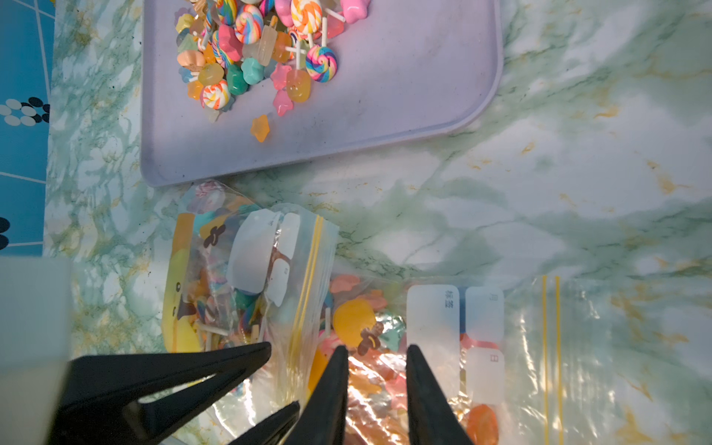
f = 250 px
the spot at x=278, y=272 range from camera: 17.0 centimeters.
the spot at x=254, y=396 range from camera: 17.2 centimeters.
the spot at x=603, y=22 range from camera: 13.4 centimeters.
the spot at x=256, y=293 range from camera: 17.8 centimeters.
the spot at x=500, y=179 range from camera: 15.0 centimeters.
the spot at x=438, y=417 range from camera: 6.3 centimeters.
